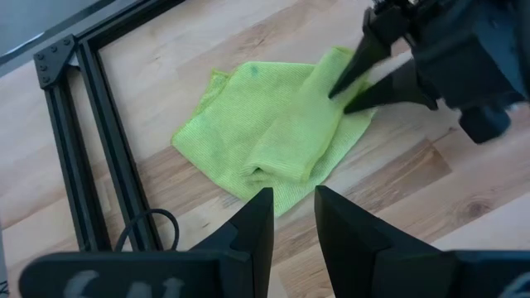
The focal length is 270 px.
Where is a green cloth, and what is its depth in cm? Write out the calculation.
Pixel: (267, 136)
Edge pixels: (219, 185), (334, 48)
Size in the image = √((334 - 219)² + (185 - 48)²) = 179 px
Physical size ≈ 18.7 cm
Depth = focal length · physical size / size in the image = 270 · 18.7 / 179 = 28.2 cm
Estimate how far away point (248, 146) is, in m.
0.29
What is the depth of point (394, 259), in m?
0.05
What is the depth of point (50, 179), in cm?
32.9
